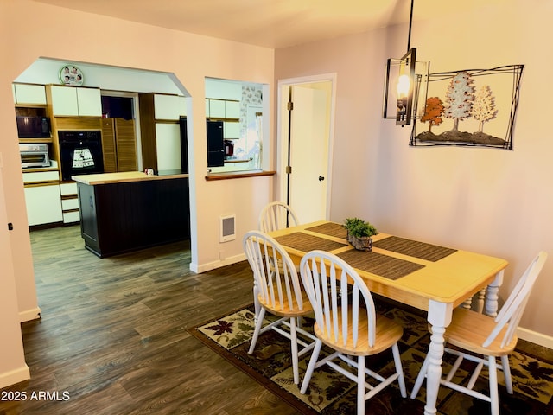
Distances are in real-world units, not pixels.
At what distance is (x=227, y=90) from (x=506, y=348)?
703 cm

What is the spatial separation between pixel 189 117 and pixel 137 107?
3480 mm

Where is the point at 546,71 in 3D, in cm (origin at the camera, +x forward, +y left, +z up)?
(244, -179, 90)

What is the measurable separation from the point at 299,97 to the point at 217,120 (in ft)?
11.0

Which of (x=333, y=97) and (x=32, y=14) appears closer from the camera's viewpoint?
(x=32, y=14)

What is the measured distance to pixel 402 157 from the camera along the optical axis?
10.5ft

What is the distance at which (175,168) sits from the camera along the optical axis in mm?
7016

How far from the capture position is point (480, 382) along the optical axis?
2.25 m

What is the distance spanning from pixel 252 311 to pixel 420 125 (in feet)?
6.87

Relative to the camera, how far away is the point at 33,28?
2.70 meters

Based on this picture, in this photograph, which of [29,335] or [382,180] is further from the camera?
[382,180]

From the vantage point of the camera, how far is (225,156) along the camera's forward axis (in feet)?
24.6

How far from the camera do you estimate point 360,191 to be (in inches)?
140

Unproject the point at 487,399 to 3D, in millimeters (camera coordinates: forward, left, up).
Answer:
(1898, -1087, -989)

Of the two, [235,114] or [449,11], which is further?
[235,114]

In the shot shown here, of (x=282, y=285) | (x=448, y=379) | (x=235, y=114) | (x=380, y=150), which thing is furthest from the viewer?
(x=235, y=114)

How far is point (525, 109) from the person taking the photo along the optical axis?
2.54 m

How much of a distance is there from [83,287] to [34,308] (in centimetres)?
61

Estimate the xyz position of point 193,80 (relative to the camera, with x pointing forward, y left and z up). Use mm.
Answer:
(3652, 826, 1253)

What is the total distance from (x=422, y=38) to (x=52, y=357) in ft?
11.8

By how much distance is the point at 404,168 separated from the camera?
10.5 feet

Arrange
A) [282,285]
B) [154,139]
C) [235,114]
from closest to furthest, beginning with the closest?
[282,285], [154,139], [235,114]

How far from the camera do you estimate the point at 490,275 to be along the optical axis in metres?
2.09
